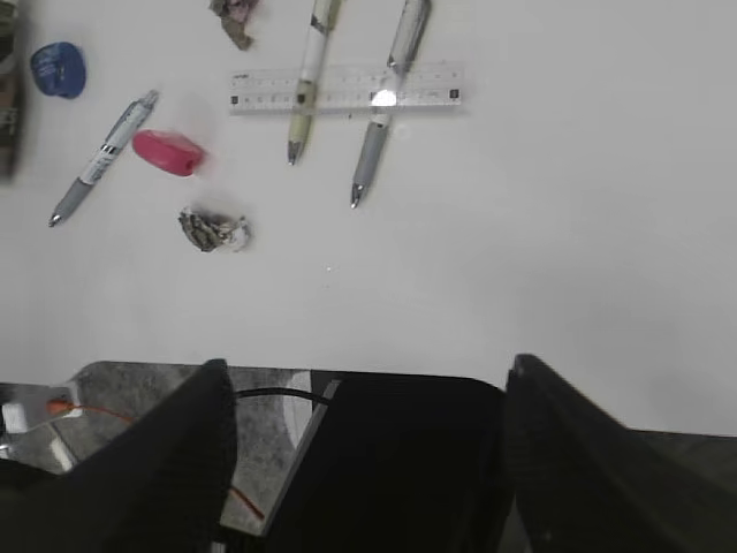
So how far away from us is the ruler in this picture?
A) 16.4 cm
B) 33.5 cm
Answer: B)
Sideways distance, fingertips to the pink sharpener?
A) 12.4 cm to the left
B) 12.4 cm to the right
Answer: A)
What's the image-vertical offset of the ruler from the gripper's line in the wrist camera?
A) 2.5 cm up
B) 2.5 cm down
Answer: A)
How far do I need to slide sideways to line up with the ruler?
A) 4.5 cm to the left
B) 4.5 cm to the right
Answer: B)
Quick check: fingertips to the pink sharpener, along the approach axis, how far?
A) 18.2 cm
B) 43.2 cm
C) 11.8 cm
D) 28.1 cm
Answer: D)
